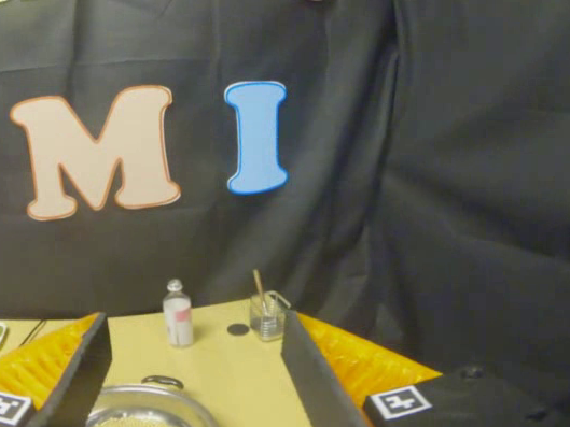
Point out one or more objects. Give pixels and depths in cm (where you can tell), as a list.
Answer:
- stick [258,283]
- small bottle [178,314]: 68.3 cm
- wooden table [247,410]: 53.6 cm

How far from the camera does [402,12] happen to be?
81.6 cm

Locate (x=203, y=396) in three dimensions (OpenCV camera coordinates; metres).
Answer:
(-0.127, 0.404, 0.567)

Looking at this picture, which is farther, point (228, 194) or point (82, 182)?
point (228, 194)

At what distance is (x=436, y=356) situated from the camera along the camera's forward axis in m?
0.867

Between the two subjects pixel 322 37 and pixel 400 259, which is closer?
pixel 322 37

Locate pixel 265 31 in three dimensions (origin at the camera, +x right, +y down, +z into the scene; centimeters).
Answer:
(-2.4, -50.7, 75.0)

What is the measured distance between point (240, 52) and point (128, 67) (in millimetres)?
272

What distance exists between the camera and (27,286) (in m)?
0.676

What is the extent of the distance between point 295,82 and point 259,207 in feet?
1.234

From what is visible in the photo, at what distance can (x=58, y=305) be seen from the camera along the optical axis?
731 millimetres

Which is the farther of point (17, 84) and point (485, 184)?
point (485, 184)

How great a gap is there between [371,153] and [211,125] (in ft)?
1.507

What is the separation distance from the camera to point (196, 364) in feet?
2.188

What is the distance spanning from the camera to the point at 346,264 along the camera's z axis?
1.075m

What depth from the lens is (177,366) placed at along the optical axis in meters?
0.651

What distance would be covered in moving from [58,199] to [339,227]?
758mm

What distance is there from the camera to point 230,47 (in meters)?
0.722
